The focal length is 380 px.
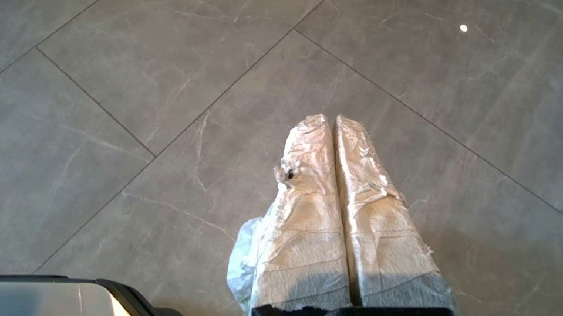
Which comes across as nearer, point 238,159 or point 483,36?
point 238,159

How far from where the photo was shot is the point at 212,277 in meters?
0.666

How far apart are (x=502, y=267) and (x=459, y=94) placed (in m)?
0.352

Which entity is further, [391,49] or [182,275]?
[391,49]

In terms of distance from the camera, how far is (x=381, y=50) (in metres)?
0.828

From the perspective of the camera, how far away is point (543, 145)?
2.411 ft

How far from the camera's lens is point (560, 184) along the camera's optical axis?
0.706 m

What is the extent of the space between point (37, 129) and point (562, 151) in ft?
3.492

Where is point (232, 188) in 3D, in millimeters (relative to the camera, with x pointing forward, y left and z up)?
(724, 93, -57)

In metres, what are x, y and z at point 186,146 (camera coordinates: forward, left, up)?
(0.760, 0.188, 0.024)

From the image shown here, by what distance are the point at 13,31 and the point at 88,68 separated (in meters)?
0.223

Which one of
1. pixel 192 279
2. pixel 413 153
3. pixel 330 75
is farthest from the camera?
pixel 330 75

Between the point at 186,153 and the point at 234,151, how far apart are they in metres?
0.095

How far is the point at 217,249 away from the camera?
2.243 ft

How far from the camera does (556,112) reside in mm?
761

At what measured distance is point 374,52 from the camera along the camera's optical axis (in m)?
0.826

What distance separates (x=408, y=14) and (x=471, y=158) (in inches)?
14.53

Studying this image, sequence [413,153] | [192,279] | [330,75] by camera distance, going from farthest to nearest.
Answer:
1. [330,75]
2. [413,153]
3. [192,279]

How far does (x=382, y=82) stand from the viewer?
79.7 centimetres

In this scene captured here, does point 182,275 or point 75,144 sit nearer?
point 182,275

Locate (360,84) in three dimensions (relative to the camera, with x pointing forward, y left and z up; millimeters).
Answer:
(797, -168, 156)

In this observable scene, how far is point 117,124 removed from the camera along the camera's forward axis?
0.785m

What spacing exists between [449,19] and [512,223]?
0.476 meters
